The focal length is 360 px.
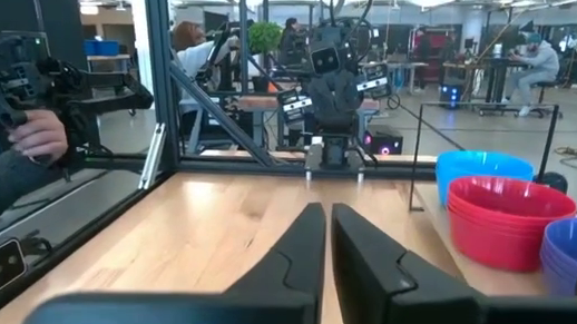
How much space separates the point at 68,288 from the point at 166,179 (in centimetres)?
36.3

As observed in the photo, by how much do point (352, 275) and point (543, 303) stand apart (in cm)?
5.1

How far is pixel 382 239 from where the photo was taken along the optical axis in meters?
0.08

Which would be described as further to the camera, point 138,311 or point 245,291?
point 245,291

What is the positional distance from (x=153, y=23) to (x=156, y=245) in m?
0.42

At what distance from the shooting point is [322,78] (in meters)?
0.62

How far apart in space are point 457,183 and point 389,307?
15.92 inches

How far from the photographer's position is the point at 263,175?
2.508 ft

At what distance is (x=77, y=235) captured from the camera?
499 mm

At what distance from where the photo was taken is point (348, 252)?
0.280ft

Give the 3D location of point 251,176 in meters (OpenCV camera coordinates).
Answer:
(-0.078, 0.031, 0.766)

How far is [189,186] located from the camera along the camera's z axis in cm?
70.9

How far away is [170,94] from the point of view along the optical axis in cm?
71.1

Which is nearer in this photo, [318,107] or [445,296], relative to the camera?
[445,296]

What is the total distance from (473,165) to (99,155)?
2.390 ft

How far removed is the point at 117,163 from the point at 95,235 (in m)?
0.29

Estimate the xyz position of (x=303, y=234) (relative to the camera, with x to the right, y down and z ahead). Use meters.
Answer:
(0.003, 0.016, 0.082)

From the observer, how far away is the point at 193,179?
0.75 meters

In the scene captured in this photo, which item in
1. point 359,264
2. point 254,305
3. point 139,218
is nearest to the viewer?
point 254,305

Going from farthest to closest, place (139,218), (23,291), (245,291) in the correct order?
(139,218), (23,291), (245,291)

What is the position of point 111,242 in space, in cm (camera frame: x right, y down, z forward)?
(-24.3, 11.0, 49.9)

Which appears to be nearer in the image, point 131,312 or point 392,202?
point 131,312

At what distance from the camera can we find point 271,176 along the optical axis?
2.497 feet
